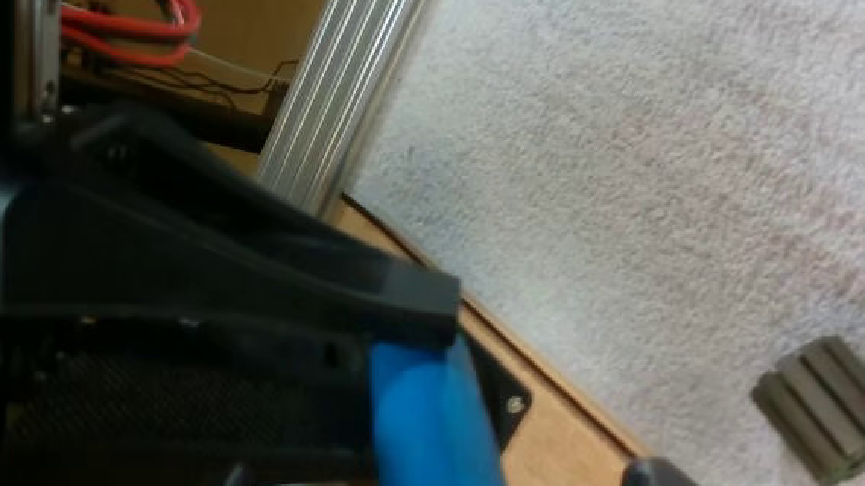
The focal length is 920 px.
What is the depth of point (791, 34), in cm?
39.2
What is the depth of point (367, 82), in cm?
58.8
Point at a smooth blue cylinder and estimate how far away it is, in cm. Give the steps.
Location: (437, 454)
Endpoints: (380, 483), (501, 473)
Apparent size = sqrt((501 - 380)^2 + (483 - 473)^2) = 121 px
True size: about 1.8 cm
Depth = focal length * true size / apparent size = 920 * 1.8 / 121 = 13.7 cm
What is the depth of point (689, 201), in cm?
41.8
